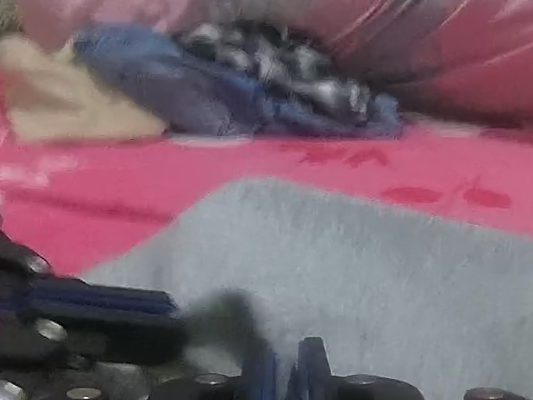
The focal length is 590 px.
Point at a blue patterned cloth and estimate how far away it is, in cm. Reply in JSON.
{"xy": [194, 94], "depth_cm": 63.0}
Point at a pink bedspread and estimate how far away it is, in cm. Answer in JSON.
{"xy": [81, 204], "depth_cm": 41.1}
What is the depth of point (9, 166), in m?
0.495
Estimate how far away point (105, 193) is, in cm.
43.6
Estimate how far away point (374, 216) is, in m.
0.342
